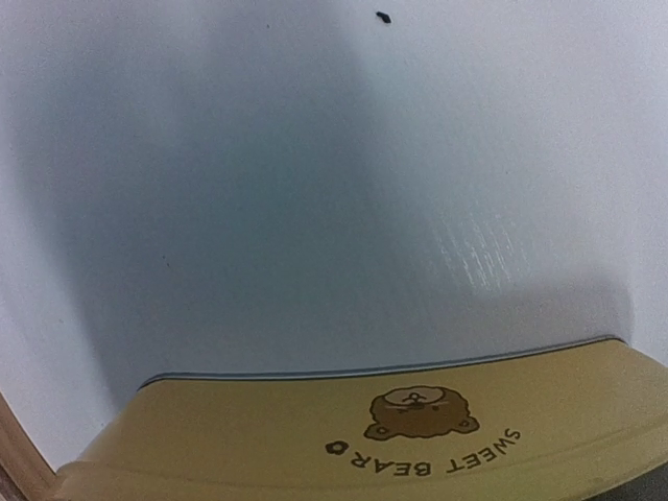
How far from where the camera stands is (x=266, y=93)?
0.088 meters

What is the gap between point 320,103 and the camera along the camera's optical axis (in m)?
0.089

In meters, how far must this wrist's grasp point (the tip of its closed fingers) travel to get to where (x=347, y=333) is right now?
0.030

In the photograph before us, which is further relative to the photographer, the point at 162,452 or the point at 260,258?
the point at 260,258

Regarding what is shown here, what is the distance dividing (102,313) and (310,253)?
0.232 ft

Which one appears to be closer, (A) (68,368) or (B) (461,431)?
(B) (461,431)

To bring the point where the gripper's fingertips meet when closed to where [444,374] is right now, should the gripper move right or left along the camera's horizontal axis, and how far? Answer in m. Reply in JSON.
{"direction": "right", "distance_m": 0.034}

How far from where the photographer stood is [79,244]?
3.78 inches

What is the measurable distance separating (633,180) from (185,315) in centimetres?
15.0

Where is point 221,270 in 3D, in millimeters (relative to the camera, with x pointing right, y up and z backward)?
(-29, -5, -96)

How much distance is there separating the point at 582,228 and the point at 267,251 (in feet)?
0.312

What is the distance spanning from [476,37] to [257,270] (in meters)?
0.091

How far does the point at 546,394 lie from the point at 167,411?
10.1 centimetres

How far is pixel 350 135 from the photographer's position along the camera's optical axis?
0.090 metres

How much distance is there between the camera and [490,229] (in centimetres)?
9.2

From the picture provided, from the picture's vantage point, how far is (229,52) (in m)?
0.087

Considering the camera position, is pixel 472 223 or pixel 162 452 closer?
pixel 162 452

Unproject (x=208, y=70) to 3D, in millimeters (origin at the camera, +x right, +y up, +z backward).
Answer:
(-33, 50, -88)

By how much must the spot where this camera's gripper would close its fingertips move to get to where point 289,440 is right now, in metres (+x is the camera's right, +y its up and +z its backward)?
(-0.008, 0.010, 0.021)

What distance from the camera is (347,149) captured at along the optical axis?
3.55 inches

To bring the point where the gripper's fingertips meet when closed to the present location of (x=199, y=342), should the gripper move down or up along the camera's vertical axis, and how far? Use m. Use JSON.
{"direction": "up", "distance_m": 0.025}

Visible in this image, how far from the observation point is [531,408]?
7.2 cm

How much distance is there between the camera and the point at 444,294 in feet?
0.313

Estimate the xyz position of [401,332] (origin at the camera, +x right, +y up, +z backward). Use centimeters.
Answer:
(2.1, -2.3, -9.7)
